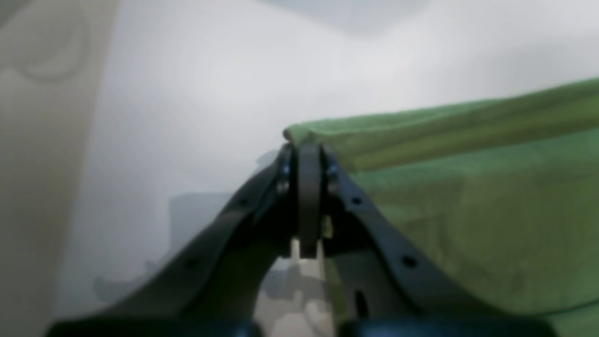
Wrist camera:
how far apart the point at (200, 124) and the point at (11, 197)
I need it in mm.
141 millimeters
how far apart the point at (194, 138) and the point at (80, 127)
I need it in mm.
77 millimeters
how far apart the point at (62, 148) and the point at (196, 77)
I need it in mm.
103 millimeters
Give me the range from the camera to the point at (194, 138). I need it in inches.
6.7 inches
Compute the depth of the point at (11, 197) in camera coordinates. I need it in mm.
180 millimeters
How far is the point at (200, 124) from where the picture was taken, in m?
0.170 meters
